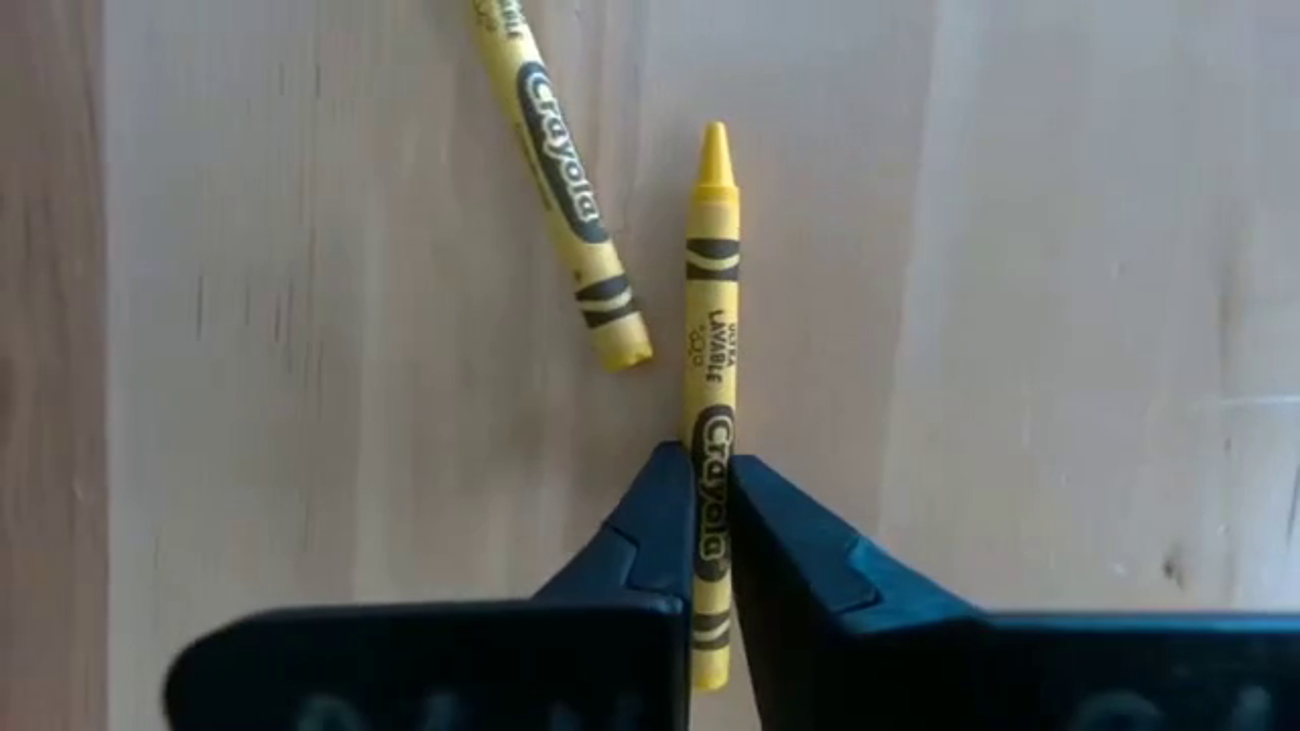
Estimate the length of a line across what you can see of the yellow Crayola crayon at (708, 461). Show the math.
Physical size ≈ 9.0 cm
Opposite edges: (704, 689), (716, 123)
Apparent size = √((716 − 704)² + (689 − 123)²) = 566 px
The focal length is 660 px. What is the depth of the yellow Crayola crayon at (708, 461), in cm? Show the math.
Distance = focal length × physical size ÷ apparent size = 660 × 9.0 ÷ 566 = 10.5 cm
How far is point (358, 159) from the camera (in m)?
0.107
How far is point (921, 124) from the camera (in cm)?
10.6
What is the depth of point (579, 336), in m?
0.110
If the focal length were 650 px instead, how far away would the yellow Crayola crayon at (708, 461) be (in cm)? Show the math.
Distance = focal length × physical size ÷ apparent size = 650 × 9.0 ÷ 566 = 10.3 cm
